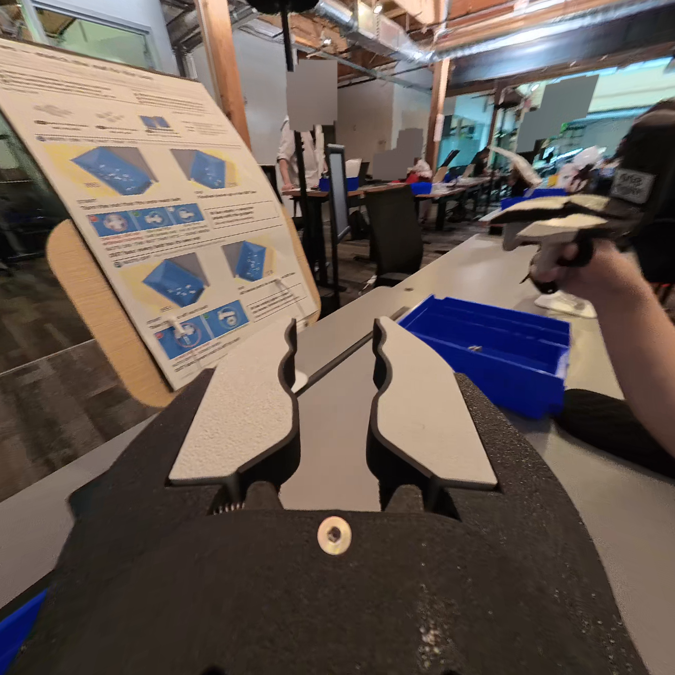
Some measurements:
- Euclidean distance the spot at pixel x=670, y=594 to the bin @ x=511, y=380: 0.26 m.
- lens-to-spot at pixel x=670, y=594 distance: 0.28 m.
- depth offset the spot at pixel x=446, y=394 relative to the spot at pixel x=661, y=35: -3.67 m.
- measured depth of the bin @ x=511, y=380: 0.46 m.
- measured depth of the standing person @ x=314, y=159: 2.70 m.
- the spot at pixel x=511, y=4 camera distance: 4.02 m.
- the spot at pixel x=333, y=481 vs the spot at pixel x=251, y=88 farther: The spot at pixel x=251, y=88.
